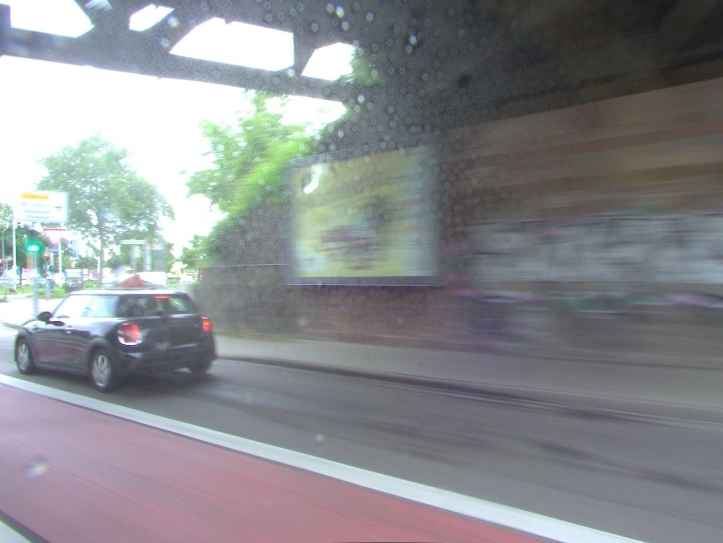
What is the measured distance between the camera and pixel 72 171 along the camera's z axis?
126 ft

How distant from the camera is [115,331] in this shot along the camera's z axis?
6163 mm

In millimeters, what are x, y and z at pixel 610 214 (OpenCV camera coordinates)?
(4033, -884, 7007)

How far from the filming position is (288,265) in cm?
1054

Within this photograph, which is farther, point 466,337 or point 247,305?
point 247,305

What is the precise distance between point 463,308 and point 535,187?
247 cm

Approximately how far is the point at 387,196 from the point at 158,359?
5.14 metres

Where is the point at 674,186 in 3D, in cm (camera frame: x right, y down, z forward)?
(475, -124, 650)

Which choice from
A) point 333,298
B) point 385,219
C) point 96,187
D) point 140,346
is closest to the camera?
point 140,346

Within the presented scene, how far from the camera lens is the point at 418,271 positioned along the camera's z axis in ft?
28.5

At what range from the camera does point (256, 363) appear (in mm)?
8590

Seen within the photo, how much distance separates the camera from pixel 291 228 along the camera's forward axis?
34.4ft

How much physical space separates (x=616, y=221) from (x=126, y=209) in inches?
1544

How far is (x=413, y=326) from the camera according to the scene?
896cm

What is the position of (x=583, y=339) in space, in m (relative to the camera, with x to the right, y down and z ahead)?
(3.68, 1.08, 7.15)

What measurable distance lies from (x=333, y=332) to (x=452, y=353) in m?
2.94

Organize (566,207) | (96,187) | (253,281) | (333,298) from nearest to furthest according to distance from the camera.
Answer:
(566,207) < (333,298) < (253,281) < (96,187)

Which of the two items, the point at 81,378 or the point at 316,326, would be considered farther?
the point at 316,326

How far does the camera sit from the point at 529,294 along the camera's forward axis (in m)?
7.66

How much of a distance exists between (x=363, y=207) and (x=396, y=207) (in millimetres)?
801

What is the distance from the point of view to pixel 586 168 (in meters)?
7.20

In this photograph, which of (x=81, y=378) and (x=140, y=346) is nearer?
(x=140, y=346)

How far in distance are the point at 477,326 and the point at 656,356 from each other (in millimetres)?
2871
